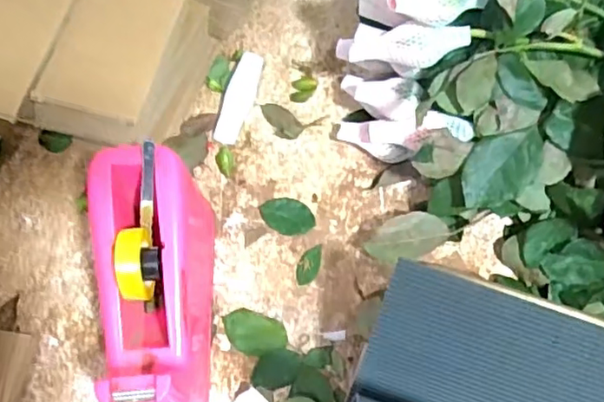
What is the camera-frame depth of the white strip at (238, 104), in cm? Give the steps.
Edges: (256, 53), (222, 143)
Physical size across the line of sight ≈ 8.9 cm
Apparent size = √((256 − 222)² + (143 − 53)²) = 96 px
Focal length ≈ 620 px
Distance = focal length × physical size ÷ apparent size = 620 × 8.9 ÷ 96 = 57.5 cm
